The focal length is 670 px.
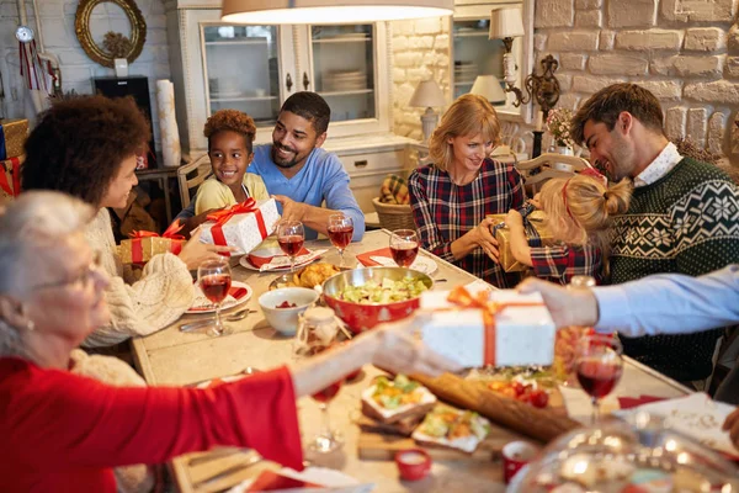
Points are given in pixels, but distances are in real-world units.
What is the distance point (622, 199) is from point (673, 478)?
131 centimetres

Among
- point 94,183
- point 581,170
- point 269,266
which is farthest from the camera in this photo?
point 581,170

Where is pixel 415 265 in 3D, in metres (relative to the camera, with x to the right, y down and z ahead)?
(0.15, 0.06, 2.20)

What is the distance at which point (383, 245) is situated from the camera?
2508 mm

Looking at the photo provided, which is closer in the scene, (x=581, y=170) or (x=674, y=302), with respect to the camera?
(x=674, y=302)

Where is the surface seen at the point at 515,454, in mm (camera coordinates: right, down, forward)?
(243, 345, 1110)

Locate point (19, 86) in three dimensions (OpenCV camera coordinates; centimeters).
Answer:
(-230, -105, 438)

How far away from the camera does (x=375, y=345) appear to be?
1.17m

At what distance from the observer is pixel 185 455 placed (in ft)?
3.99

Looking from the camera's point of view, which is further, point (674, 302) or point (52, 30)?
point (52, 30)

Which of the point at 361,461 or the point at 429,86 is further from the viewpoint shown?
the point at 429,86

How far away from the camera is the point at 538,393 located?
51.6 inches

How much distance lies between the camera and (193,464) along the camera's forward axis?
1.19m

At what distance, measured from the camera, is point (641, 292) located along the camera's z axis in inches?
59.1

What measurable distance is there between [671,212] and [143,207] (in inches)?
135

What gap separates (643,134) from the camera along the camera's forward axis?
82.4 inches

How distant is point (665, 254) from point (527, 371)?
793 millimetres

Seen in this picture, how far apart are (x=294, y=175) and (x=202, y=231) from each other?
39.0 inches

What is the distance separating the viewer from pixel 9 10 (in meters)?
4.30

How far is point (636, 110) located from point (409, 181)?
3.29ft

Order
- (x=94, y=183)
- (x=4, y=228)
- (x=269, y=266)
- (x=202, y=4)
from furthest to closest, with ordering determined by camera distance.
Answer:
(x=202, y=4) → (x=269, y=266) → (x=94, y=183) → (x=4, y=228)

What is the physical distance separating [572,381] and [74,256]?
3.27ft

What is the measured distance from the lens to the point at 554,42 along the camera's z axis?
3.71 meters
